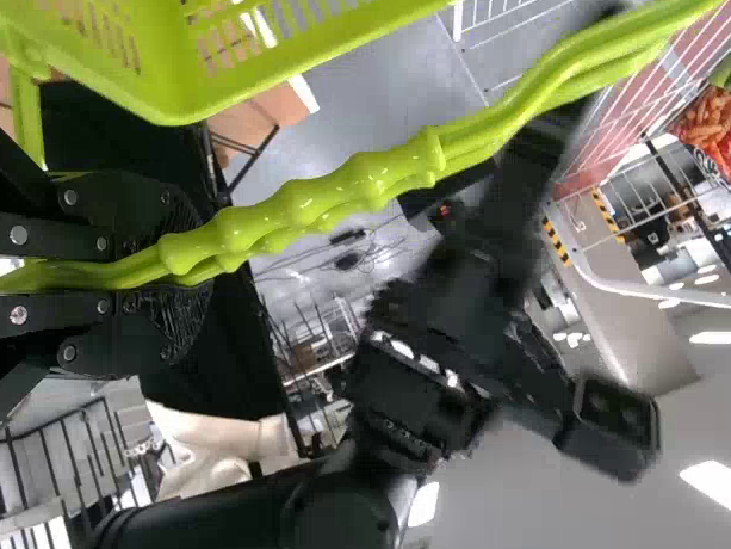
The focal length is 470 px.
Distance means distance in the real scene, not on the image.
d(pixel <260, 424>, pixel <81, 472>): 585.6 centimetres
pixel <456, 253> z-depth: 22.3 centimetres
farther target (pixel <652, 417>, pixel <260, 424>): pixel <260, 424>
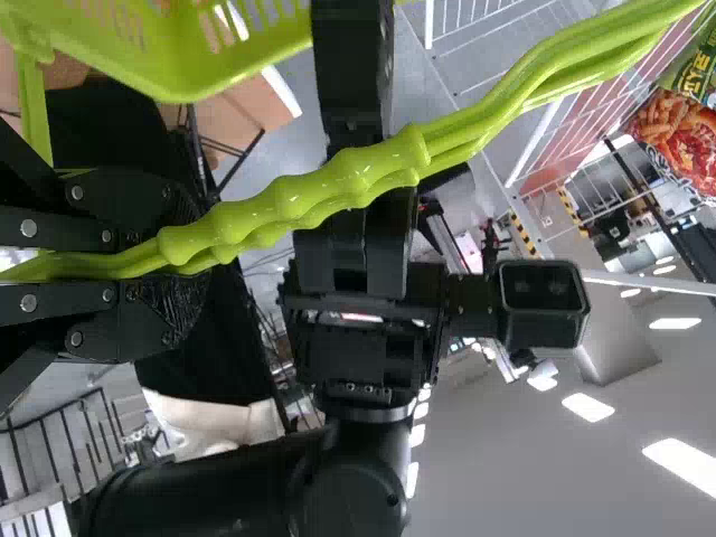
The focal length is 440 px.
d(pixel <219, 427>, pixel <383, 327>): 91.4 centimetres
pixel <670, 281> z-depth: 61.7 centimetres
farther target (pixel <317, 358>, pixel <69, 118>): pixel <69, 118>
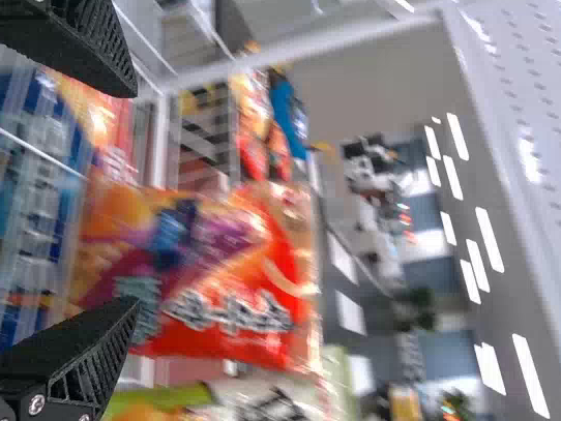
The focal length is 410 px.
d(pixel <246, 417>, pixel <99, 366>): 19.6 centimetres
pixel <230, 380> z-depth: 31.6 centimetres
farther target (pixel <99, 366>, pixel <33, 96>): pixel <33, 96>
